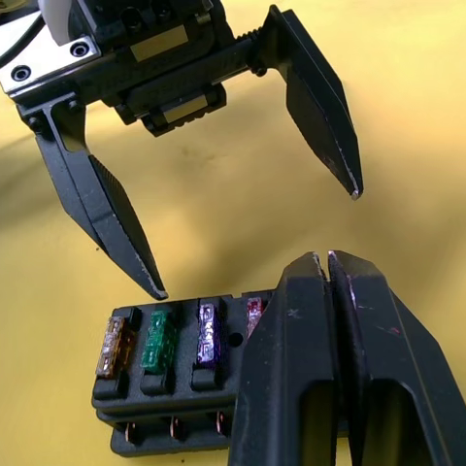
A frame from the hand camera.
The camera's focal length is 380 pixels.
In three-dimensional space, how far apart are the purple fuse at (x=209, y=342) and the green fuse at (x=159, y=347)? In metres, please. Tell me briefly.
0.016 m or so.
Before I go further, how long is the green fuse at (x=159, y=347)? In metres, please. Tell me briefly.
Looks like 0.019 m.
